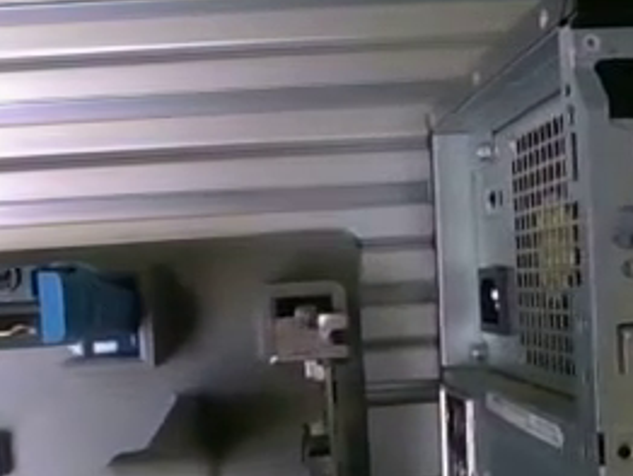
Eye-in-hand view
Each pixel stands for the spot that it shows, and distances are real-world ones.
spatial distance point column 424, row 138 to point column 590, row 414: 19.0cm.
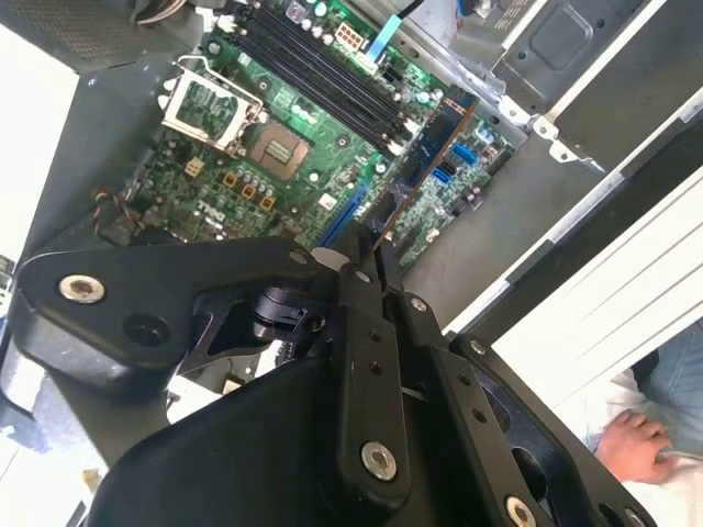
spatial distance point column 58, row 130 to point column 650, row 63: 34.4cm.
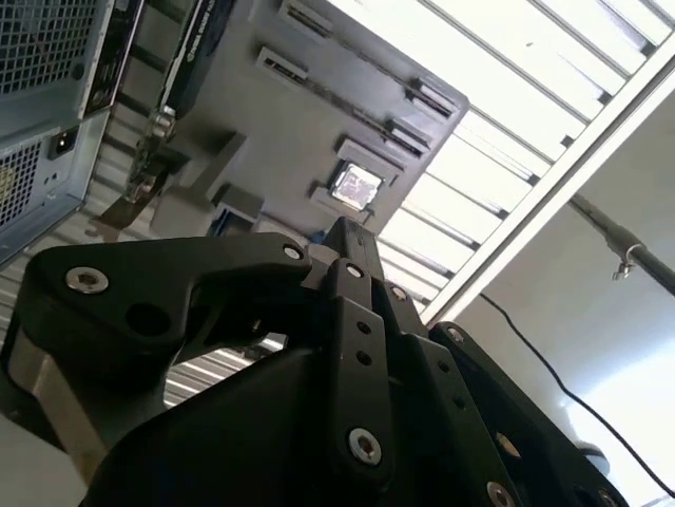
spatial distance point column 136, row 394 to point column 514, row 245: 39.0cm.
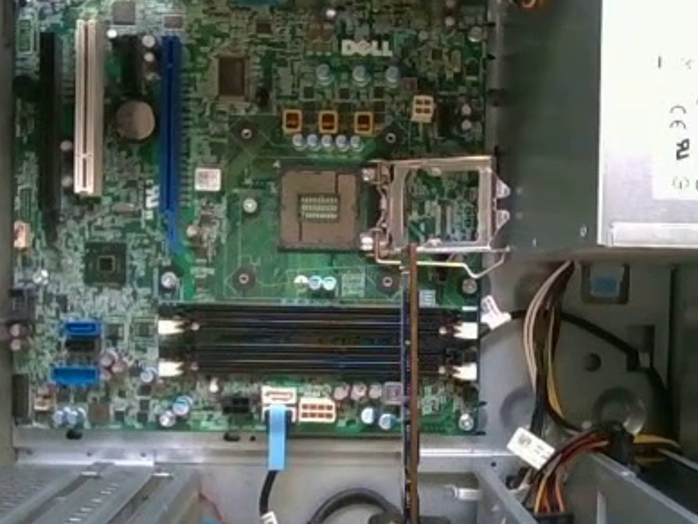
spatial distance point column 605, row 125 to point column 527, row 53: 10.9cm.
